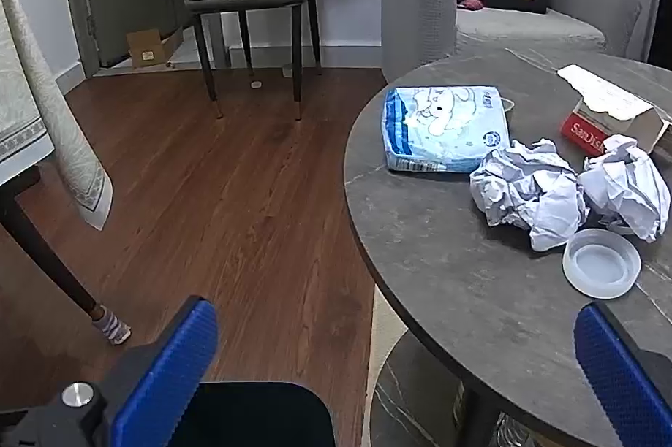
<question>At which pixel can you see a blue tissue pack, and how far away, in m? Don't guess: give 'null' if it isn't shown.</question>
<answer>(x=443, y=128), 0.279 m</answer>
